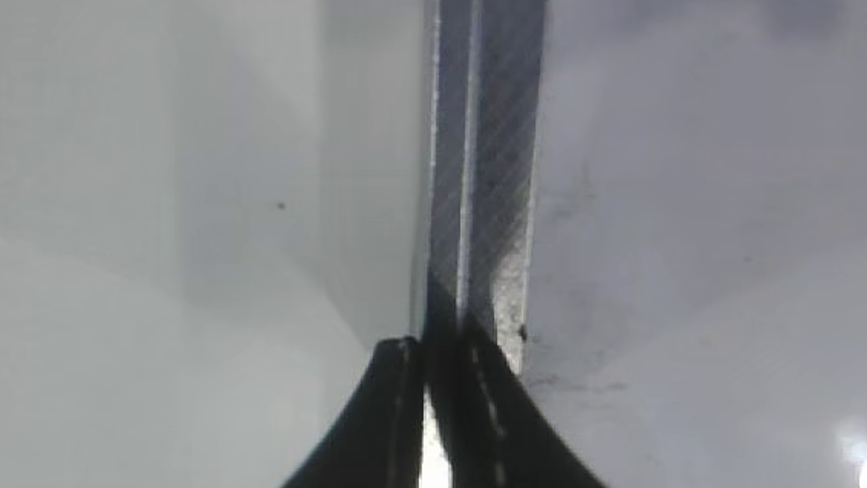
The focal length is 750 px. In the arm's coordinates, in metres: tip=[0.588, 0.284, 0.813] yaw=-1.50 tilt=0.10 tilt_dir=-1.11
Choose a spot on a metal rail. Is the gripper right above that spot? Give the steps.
Metal rail: at (493, 85)
Spot straight below the gripper: (436, 393)
Gap right in the image ≈ 0.008 m
Gap up in the image ≈ 0.053 m
Image right, in the arm's axes = (cos(yaw), sin(yaw)) = (cos(-1.50), sin(-1.50)) = (0.071, -0.997)
Image up, in the arm's axes = (-sin(yaw), cos(yaw)) = (0.997, 0.071)
Move = gap right · image right + gap up · image up = 0.008 · (0.071, -0.997) + 0.053 · (0.997, 0.071) = (0.053, -0.004) m
New position = tip + move = (0.588, 0.284) + (0.053, -0.004) = (0.641, 0.280) m
Length of the move = √(0.053² + (-0.004)²) = 0.053 m
Lined up (within 0.02 m)? 0.053 ≥ 0.02, so no
